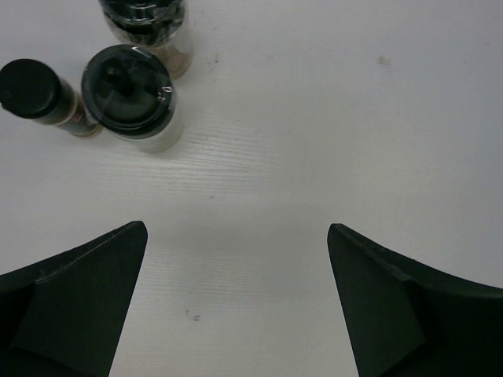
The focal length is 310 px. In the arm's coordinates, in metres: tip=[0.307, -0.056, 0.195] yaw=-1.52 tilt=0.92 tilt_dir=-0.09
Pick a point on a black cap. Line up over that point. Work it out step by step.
Black cap: pixel (30, 86)
Spot straight below the gripper: (213, 213)
Offset right in the picture ≈ -0.132 m
Offset up in the picture ≈ 0.090 m
Picture right, in the arm's axes = (cos(yaw), sin(yaw)) = (cos(-1.52), sin(-1.52)) = (0.051, -0.999)
Picture up, in the arm's axes = (-sin(yaw), cos(yaw)) = (0.999, 0.051)
Move = offset right * picture right + offset up * picture up = -0.132 * (0.051, -0.999) + 0.090 * (0.999, 0.051) = (0.083, 0.136) m
Goal = tip + move = (0.307, -0.056) + (0.083, 0.136) = (0.390, 0.080) m
Distance to move = sqrt(0.083^2 + 0.136^2) = 0.159 m
Lined up already (within 0.02 m)? 0.159 >= 0.02, so no
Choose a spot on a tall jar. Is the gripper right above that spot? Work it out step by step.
Tall jar: pixel (154, 25)
Spot straight below the gripper: (213, 213)
Offset right in the picture ≈ -0.050 m
Offset up in the picture ≈ 0.136 m
Picture right, in the arm's axes = (cos(yaw), sin(yaw)) = (cos(-1.52), sin(-1.52)) = (0.051, -0.999)
Picture up, in the arm's axes = (-sin(yaw), cos(yaw)) = (0.999, 0.051)
Move = offset right * picture right + offset up * picture up = -0.050 * (0.051, -0.999) + 0.136 * (0.999, 0.051) = (0.133, 0.057) m
Goal = tip + move = (0.307, -0.056) + (0.133, 0.057) = (0.440, 0.001) m
Distance to move = sqrt(0.133^2 + 0.057^2) = 0.145 m
Lined up (within 0.02 m)? 0.145 >= 0.02, so no
